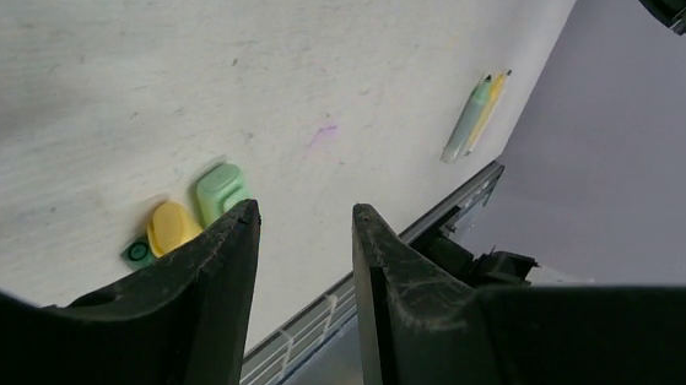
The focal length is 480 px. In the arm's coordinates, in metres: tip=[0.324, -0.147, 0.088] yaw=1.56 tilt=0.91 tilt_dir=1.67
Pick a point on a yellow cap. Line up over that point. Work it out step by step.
Yellow cap: at (172, 228)
Where the gripper would land: (156, 117)
Offset right in the picture ≈ -0.016 m, ignoring height (the point only appears right of the landing spot because of the viewpoint)
Offset up in the picture ≈ -0.042 m
Picture right, in the arm's axes = (cos(yaw), sin(yaw)) = (cos(1.56), sin(1.56)) = (0.011, 1.000)
Picture up, in the arm's axes = (-sin(yaw), cos(yaw)) = (-1.000, 0.011)
Move = offset right × picture right + offset up × picture up = -0.016 × (0.011, 1.000) + (-0.042) × (-1.000, 0.011) = (0.042, -0.016) m
New position = tip + move = (0.324, -0.147) + (0.042, -0.016) = (0.366, -0.163) m
Distance to move = √(0.042² + (-0.016)²) = 0.045 m
Already lined up (within 0.02 m)? 0.045 ≥ 0.02, so no
